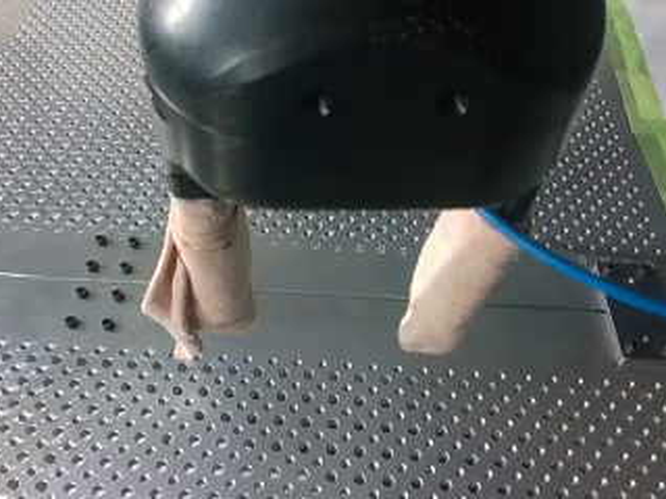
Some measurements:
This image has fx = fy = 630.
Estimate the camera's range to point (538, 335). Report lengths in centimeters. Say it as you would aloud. Fifty-three centimetres
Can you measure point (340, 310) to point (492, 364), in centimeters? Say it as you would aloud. Thirteen centimetres
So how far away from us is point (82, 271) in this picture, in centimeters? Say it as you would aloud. Fifty-five centimetres
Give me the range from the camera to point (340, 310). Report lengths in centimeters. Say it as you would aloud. Fifty-three centimetres
